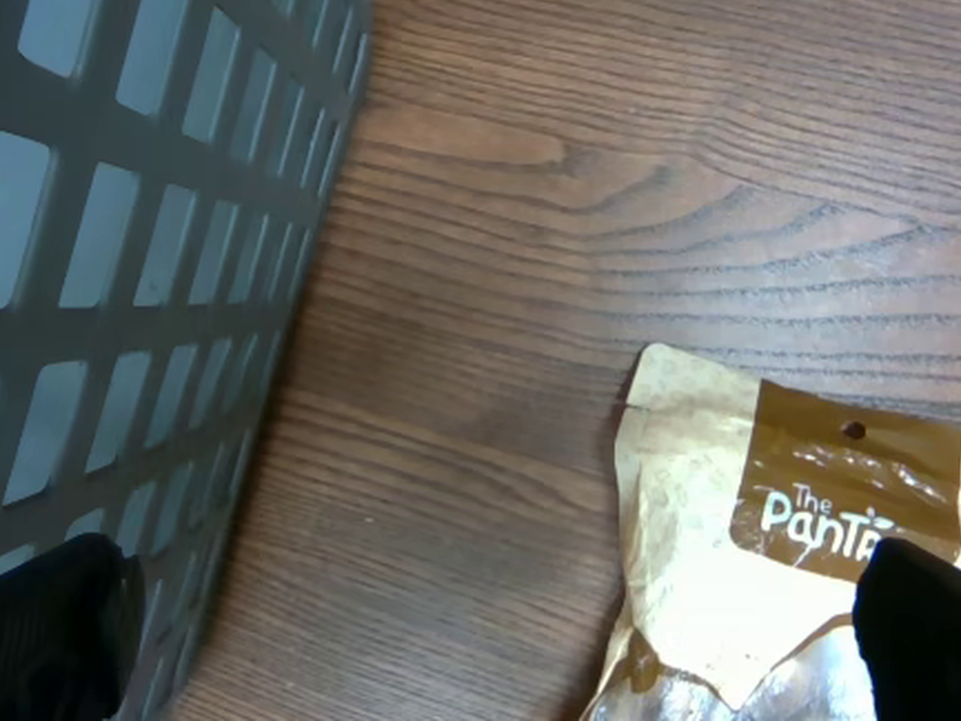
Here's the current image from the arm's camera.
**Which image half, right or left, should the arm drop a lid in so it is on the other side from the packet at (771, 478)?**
left

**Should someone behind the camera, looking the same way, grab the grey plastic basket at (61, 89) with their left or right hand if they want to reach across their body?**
right

